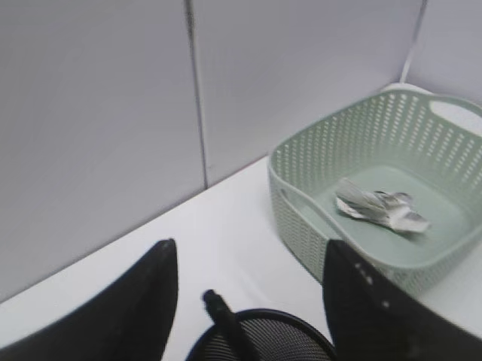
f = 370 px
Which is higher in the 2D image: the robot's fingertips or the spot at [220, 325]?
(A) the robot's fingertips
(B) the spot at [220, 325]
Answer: (A) the robot's fingertips
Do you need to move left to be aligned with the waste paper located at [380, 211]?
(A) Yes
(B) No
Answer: (B) No
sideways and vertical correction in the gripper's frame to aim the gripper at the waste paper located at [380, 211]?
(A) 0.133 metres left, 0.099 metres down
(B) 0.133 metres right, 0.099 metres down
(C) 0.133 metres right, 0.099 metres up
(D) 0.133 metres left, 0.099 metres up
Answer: (B) 0.133 metres right, 0.099 metres down
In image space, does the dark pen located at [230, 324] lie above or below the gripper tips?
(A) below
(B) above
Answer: (A) below
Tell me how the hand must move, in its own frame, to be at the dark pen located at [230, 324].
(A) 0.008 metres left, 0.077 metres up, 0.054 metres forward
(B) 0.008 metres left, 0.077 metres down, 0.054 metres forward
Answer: (B) 0.008 metres left, 0.077 metres down, 0.054 metres forward
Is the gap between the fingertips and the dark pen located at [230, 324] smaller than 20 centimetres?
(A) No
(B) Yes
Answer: (B) Yes
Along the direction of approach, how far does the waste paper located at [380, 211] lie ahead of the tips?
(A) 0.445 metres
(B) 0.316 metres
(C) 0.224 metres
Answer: (C) 0.224 metres
